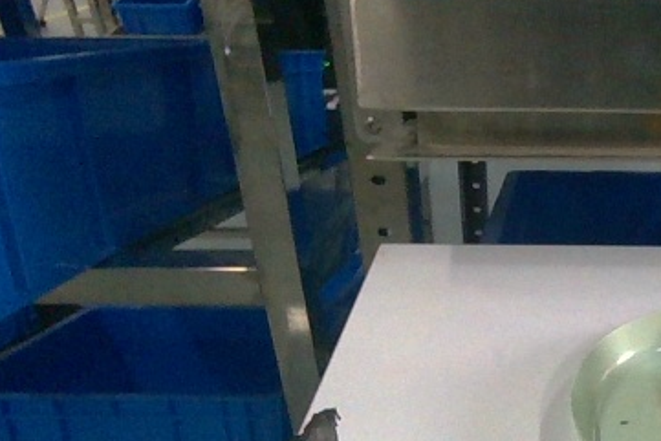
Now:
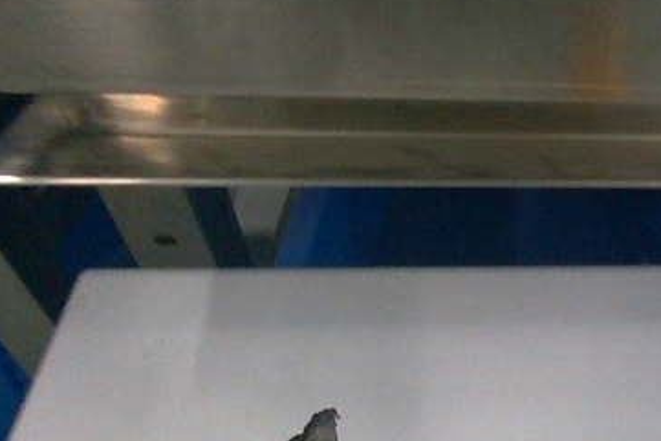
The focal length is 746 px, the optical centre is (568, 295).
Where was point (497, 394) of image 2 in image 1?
[622, 298]
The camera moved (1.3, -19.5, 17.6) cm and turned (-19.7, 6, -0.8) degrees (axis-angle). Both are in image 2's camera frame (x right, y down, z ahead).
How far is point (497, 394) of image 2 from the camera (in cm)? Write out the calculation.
In image 1: (622, 298)
Lens distortion: small
Corrected for the turn = (622, 298) rotated by (19.7, -6, 0.8) degrees = (546, 32)
Disparity in y = 32 - 394 = -362 px
Pixels from centre = 32 - 295 = -263 px
Depth = (focal length * move down - pixels from centre * move ahead) / disparity = (746 * (-19.5) - (-263) * 17.6) / (-362) = (-14547 - (-4628.8)) / (-362) = -9918.2 / (-362) = 27.4 cm
